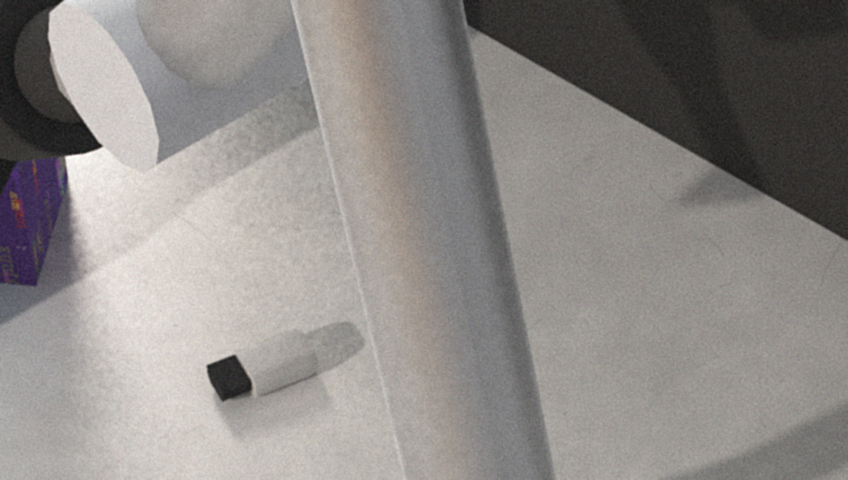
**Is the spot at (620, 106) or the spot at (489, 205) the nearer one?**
the spot at (489, 205)

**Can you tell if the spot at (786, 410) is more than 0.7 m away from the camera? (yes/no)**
yes

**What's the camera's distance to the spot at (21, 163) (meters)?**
around 1.59 m

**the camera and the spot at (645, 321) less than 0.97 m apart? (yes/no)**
no

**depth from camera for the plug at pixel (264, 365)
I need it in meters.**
around 1.59 m

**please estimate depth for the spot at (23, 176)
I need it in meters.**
around 1.60 m

